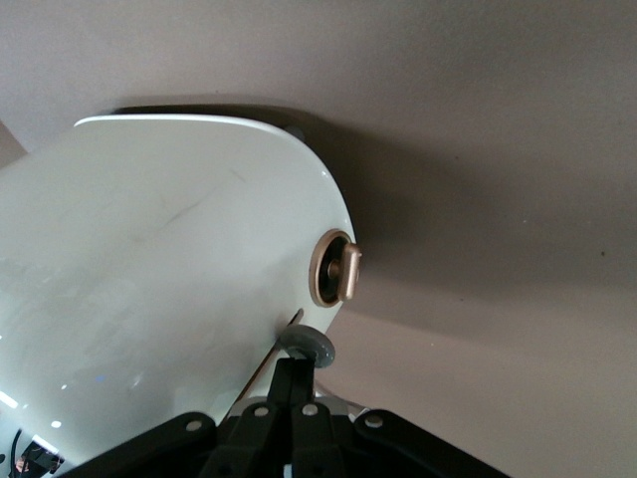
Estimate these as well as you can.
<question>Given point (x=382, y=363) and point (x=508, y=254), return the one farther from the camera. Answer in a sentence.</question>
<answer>It would be point (x=382, y=363).</answer>
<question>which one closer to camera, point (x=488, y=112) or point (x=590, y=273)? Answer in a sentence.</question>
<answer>It's point (x=488, y=112).</answer>
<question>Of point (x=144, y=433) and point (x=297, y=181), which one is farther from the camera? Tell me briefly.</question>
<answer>Probably point (x=297, y=181).</answer>
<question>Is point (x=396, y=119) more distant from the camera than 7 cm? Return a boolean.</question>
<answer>true</answer>
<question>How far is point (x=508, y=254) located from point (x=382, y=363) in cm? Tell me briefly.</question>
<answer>Best guess: 17.4 cm.</answer>
